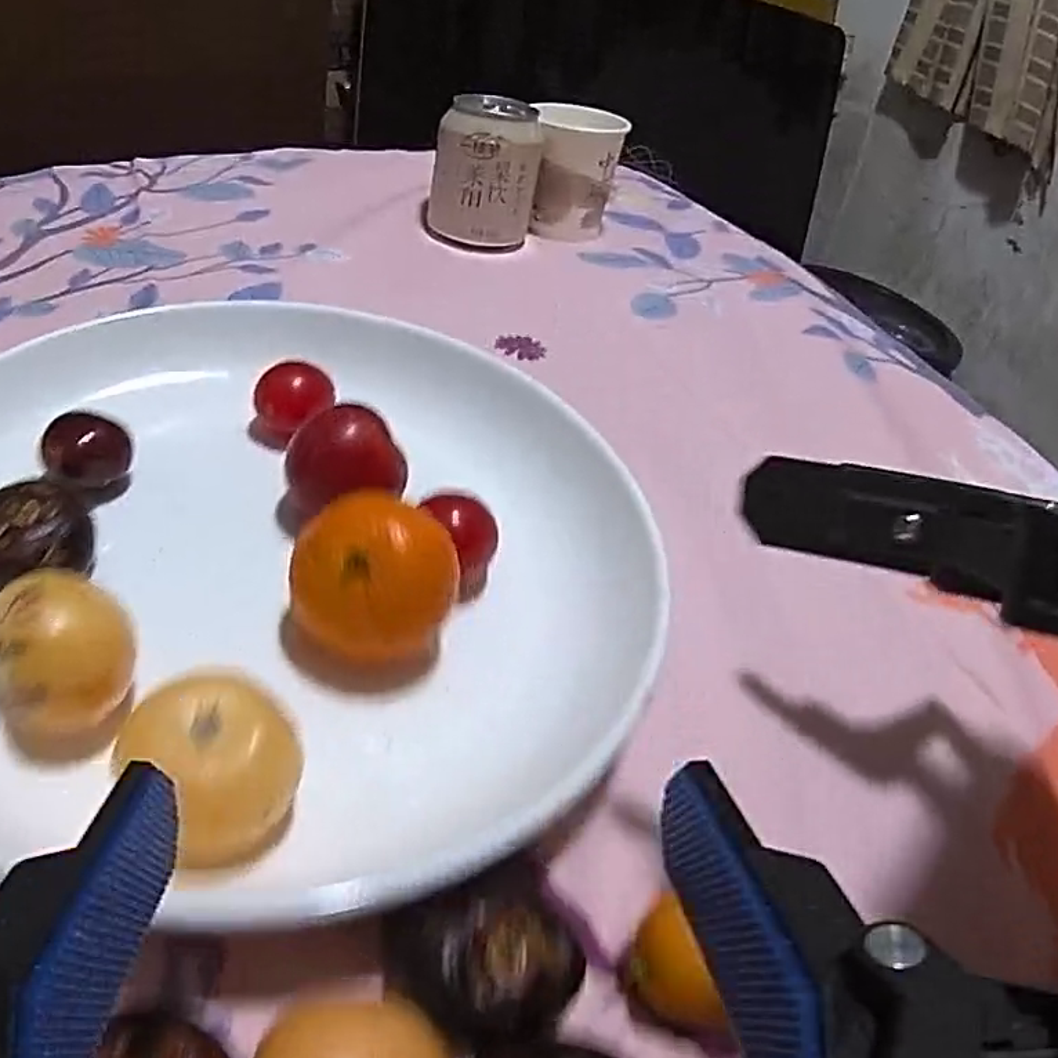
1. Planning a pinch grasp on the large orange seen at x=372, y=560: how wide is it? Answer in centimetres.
4.4 cm
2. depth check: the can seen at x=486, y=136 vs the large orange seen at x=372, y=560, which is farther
the can
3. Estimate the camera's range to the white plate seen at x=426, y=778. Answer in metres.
0.213 m
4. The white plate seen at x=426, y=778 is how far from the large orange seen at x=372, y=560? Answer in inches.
2.3 in
